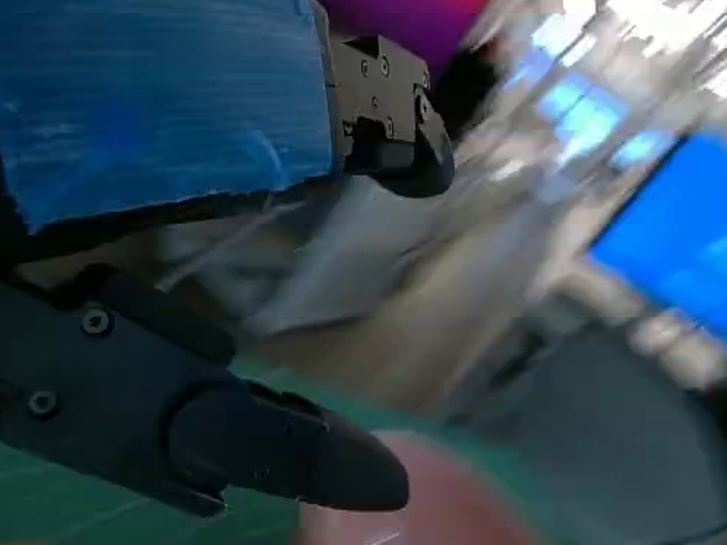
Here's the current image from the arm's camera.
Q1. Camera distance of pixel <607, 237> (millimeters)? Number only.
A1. 1204

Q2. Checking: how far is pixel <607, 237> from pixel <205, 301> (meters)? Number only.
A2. 1.028

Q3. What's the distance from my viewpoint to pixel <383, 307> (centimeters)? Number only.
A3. 248.2

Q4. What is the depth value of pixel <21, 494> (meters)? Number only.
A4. 0.310

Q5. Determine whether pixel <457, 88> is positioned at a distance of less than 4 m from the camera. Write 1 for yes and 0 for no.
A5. 1

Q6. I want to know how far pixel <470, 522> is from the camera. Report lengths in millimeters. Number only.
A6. 418

